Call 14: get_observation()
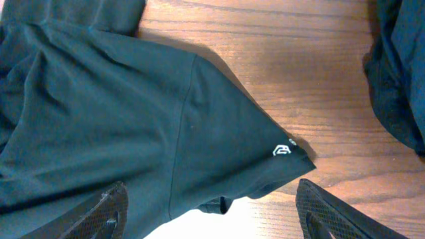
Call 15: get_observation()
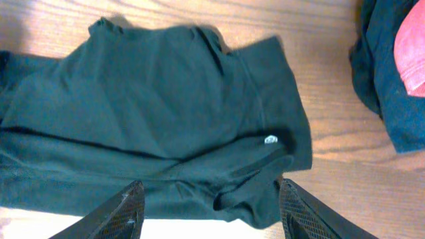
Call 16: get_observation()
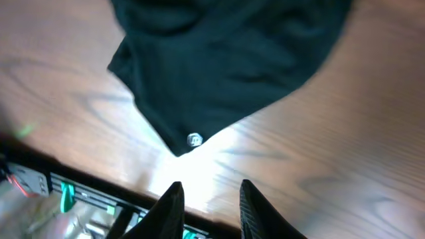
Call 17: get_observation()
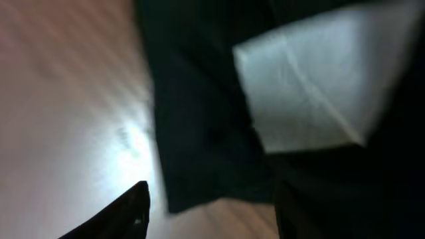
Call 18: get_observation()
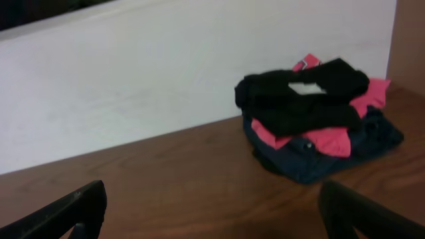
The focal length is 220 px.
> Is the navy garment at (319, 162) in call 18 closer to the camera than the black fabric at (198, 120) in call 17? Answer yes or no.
No
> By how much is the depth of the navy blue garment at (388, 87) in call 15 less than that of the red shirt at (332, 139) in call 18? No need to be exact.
0.10 m
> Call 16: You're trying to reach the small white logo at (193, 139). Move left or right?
Left
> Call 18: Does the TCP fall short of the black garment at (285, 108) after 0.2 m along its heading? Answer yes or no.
Yes
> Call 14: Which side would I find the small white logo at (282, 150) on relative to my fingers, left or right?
Right
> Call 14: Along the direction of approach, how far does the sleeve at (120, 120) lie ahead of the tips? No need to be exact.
About 0.17 m
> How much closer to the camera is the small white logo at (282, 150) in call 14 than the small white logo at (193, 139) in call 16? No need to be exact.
0.05 m
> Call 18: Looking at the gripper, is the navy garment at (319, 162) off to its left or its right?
Right
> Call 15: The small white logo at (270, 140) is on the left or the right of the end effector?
Right
